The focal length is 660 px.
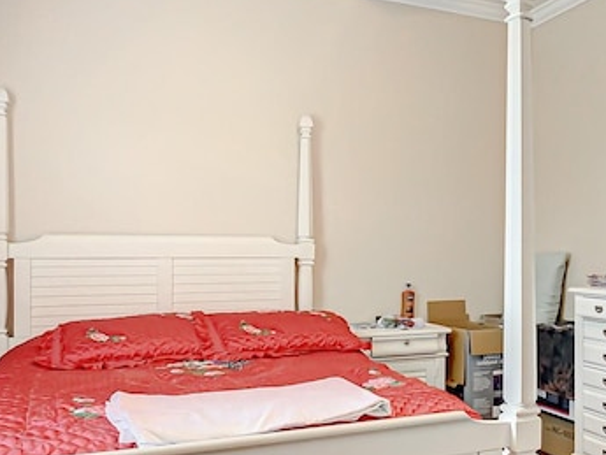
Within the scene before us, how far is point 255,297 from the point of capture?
3.66 meters

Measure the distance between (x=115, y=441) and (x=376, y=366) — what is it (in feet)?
4.38

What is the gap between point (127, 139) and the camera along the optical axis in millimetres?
3627

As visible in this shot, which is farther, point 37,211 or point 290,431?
point 37,211

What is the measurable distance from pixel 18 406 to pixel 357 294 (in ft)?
7.17

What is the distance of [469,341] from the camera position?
372 cm

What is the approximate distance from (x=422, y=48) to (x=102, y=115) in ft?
6.30

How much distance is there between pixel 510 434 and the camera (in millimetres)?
1753

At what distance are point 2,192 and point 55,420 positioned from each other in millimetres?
1795

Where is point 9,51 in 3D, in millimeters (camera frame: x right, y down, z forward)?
(-1379, -825, 3513)

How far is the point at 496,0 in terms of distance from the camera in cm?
421

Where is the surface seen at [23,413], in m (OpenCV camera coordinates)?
(-0.79, 0.54, 1.98)

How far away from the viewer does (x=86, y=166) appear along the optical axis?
3574mm

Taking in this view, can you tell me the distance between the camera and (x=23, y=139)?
351 cm

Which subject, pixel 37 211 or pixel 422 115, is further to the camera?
pixel 422 115

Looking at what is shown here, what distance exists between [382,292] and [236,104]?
136 cm

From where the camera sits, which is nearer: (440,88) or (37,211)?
(37,211)

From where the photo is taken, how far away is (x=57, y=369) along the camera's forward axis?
2.76m

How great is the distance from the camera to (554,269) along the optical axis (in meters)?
3.97

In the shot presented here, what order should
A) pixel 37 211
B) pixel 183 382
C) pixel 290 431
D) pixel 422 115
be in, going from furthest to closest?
pixel 422 115 > pixel 37 211 > pixel 183 382 > pixel 290 431

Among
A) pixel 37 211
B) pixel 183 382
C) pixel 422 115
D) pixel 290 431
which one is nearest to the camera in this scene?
pixel 290 431

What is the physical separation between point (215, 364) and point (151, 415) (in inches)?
44.1

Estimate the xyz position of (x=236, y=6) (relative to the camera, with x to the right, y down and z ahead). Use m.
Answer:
(-0.34, -1.20, 3.83)
